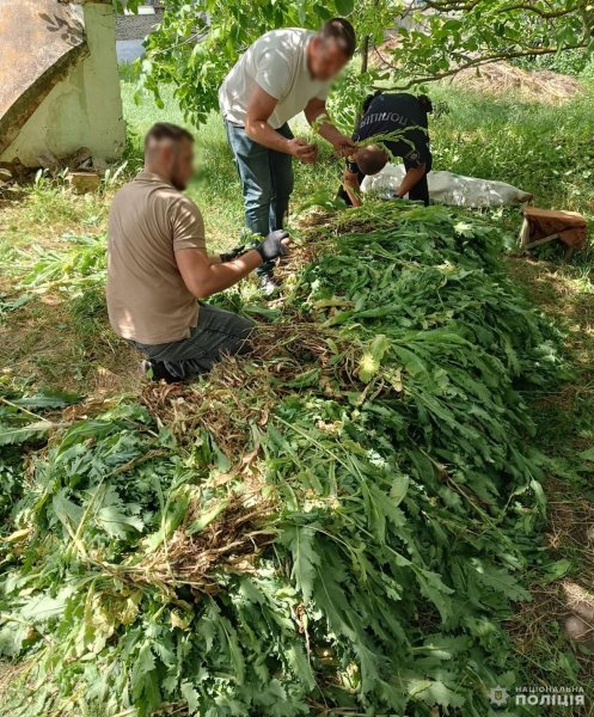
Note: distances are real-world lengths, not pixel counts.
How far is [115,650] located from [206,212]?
4618mm

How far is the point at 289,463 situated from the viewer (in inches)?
95.9

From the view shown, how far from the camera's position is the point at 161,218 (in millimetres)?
2609

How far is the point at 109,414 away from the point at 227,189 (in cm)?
420

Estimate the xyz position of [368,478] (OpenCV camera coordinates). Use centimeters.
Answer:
(29, 49, 238)

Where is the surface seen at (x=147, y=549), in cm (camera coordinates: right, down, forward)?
(-55, 70, 216)

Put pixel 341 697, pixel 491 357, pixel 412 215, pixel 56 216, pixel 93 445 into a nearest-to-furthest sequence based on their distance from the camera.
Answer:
pixel 341 697 → pixel 93 445 → pixel 491 357 → pixel 412 215 → pixel 56 216

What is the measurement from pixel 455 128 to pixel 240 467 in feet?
24.4

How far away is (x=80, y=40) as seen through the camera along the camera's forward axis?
6215 millimetres

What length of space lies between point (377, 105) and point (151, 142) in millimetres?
2760

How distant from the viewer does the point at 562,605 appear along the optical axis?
2574 mm

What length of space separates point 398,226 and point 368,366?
1.64 metres

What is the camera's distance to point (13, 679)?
2203mm

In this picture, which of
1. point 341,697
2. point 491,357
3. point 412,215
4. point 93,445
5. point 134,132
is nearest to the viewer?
point 341,697

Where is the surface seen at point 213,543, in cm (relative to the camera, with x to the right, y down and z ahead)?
(-30, 67, 213)

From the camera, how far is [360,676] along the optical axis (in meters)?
2.02

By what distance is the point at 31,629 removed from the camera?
2.25 meters

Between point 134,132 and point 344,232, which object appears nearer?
point 344,232

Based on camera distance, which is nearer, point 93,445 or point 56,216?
point 93,445

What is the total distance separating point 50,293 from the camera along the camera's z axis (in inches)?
181

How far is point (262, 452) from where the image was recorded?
2.54 metres

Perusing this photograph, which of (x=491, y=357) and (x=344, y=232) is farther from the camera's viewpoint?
(x=344, y=232)

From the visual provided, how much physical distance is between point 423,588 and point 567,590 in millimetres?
885
